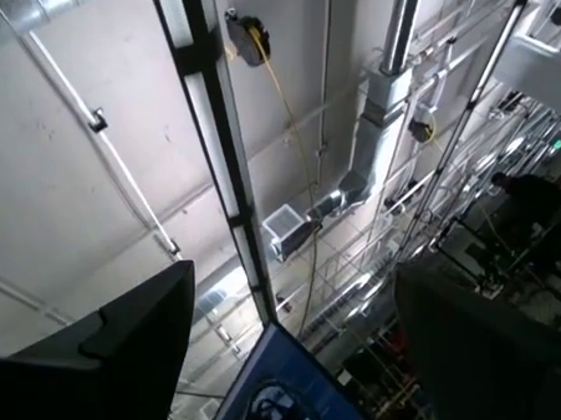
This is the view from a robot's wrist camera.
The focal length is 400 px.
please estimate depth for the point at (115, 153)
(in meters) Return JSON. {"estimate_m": 2.66}
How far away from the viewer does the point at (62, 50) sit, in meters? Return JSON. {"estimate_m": 2.05}
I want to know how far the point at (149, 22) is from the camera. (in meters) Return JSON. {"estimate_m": 2.26}
